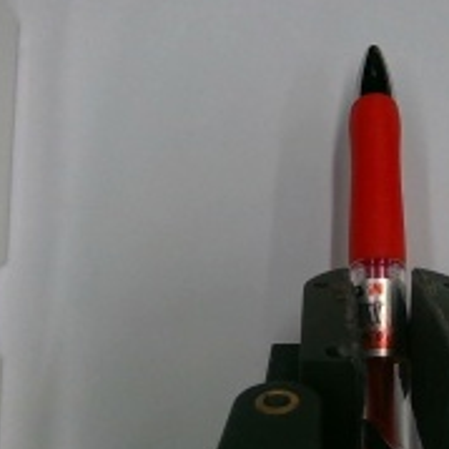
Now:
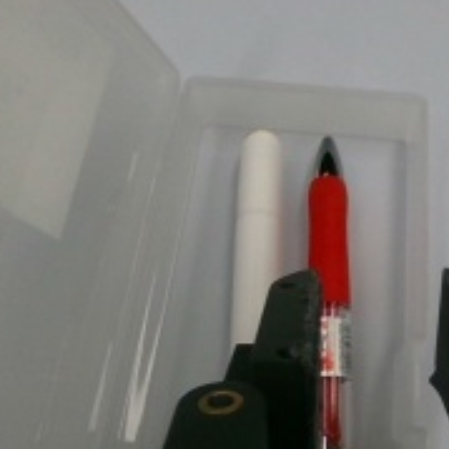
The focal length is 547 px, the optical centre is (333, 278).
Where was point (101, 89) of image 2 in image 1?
out of view
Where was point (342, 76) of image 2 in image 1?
out of view
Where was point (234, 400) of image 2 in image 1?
on the gripper
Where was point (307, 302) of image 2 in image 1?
on the gripper
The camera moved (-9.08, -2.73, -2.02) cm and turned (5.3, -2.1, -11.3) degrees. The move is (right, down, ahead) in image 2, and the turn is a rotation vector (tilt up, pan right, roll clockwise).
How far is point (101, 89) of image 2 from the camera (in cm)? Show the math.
In image 1: out of view, so can't triangulate
Depth by eye ≈ 13.6 cm
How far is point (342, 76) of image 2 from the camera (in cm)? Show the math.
In image 1: out of view, so can't triangulate
Depth by eye ≈ 18.8 cm
